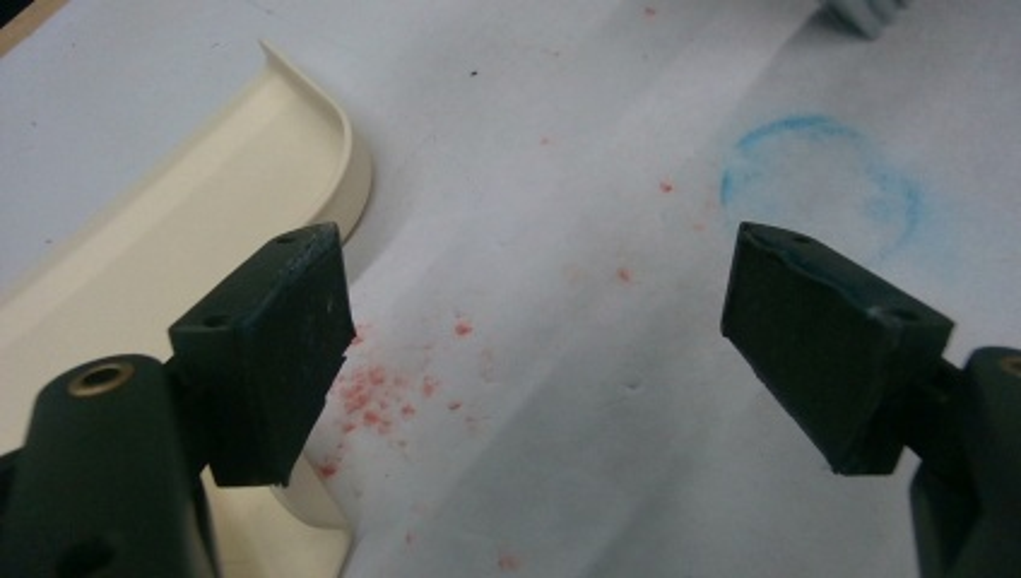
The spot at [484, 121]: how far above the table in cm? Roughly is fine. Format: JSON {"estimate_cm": 0}
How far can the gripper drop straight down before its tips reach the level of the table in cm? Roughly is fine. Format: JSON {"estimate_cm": 3}
